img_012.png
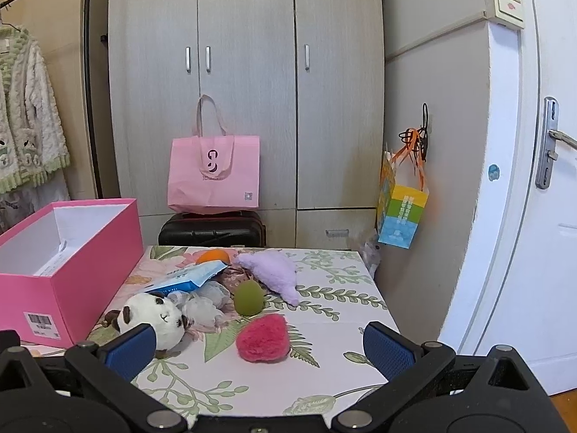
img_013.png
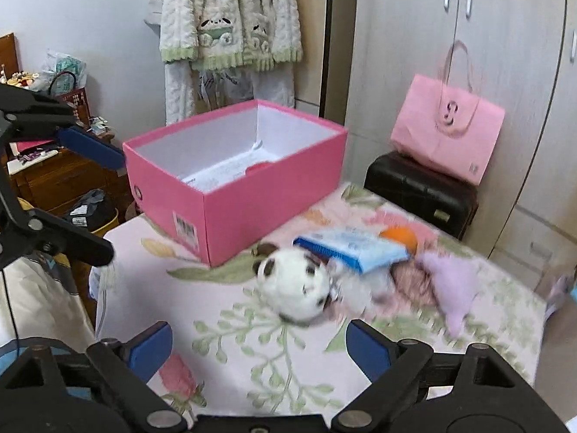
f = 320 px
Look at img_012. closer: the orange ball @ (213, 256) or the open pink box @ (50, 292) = The open pink box.
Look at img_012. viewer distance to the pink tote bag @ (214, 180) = 1.065 metres.
